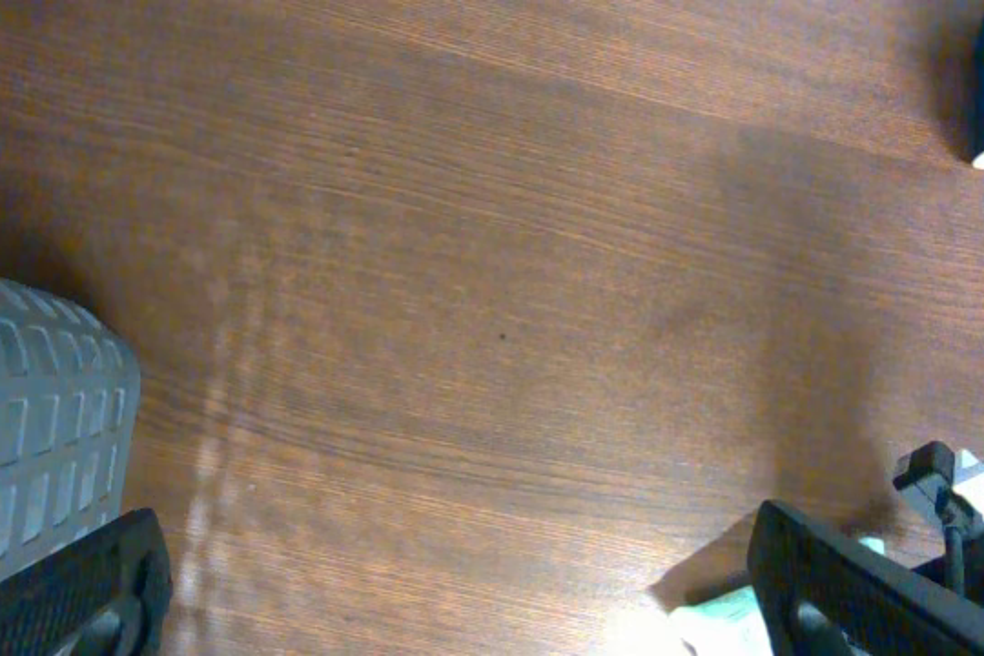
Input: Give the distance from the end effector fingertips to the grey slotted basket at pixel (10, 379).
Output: 216 millimeters.
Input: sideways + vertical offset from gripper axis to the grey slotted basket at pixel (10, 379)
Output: Left: 173 millimeters, down: 44 millimeters.
